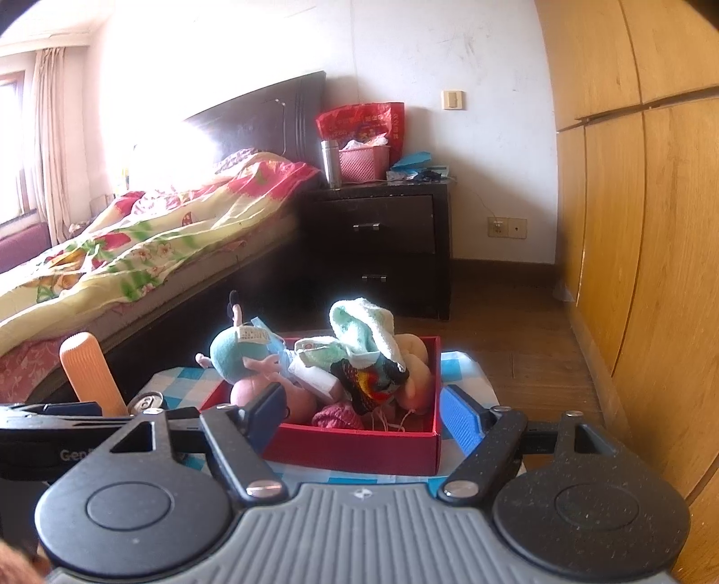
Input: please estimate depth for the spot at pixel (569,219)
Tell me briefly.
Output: 1.0 metres or so.
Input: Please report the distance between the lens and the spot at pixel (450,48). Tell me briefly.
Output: Looks like 1.1 metres.
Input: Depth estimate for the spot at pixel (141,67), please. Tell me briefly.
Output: I'd say 1.5 metres.
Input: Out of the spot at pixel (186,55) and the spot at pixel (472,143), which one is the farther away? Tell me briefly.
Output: It's the spot at pixel (186,55).
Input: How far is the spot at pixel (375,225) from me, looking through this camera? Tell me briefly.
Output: Estimated at 1.1 metres.
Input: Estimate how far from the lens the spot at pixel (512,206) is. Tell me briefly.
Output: That's 1.3 metres.
